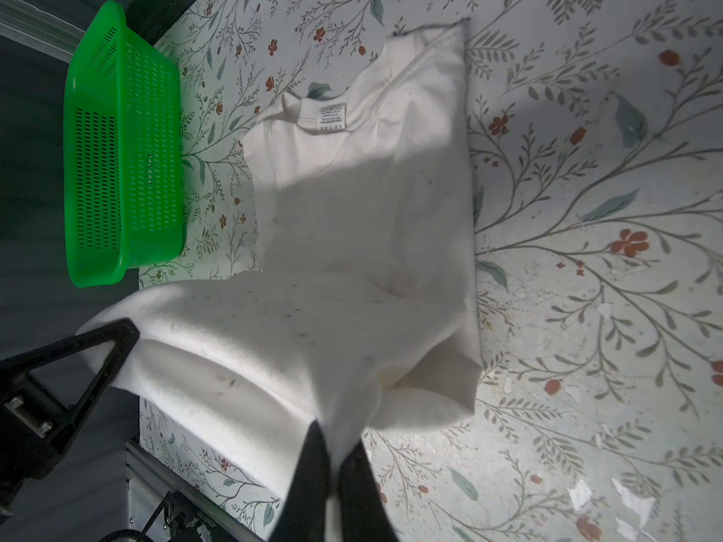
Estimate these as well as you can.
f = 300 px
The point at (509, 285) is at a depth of 22.3 centimeters.
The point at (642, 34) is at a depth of 18.6 centimeters.
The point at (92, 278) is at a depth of 43.1 centimeters.
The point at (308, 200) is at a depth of 31.5 centimeters.
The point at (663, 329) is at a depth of 18.4 centimeters.
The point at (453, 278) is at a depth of 23.2 centimeters.
